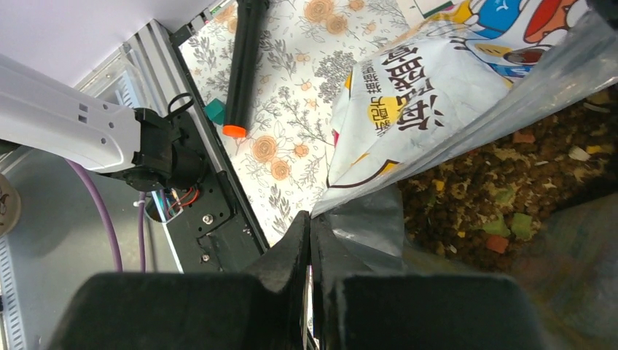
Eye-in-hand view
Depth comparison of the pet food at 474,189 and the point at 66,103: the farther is the pet food at 474,189.
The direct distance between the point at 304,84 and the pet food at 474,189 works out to 0.259 m.
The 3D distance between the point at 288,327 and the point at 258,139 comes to 0.414 m.
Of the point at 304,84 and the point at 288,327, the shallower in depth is the point at 288,327.
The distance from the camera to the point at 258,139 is 0.455 m.
